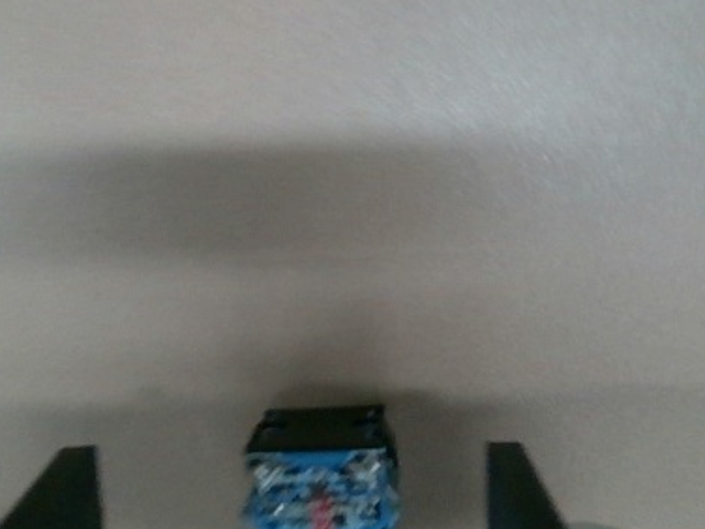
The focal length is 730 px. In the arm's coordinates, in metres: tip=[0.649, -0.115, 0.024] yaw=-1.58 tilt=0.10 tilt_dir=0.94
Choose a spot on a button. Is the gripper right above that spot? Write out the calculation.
Button: at (319, 514)
Going straight down, the gripper lands at: (292, 462)
Error right in the picture ≈ 0.006 m
Error up in the picture ≈ -0.012 m
Picture right, in the arm's axes = (cos(yaw), sin(yaw)) = (cos(-1.58), sin(-1.58)) = (-0.009, -1.000)
Picture up, in the arm's axes = (-sin(yaw), cos(yaw)) = (1.000, -0.009)
Move = error right × picture right + error up × picture up = 0.006 × (-0.009, -1.000) + (-0.012) × (1.000, -0.009) = (-0.012, -0.006) m
Target = tip + move = (0.649, -0.115) + (-0.012, -0.006) = (0.637, -0.121) m
Distance to move = √((-0.012)² + (-0.006)²) = 0.013 m
Lined up (within 0.02 m)? 0.013 < 0.02, so yes
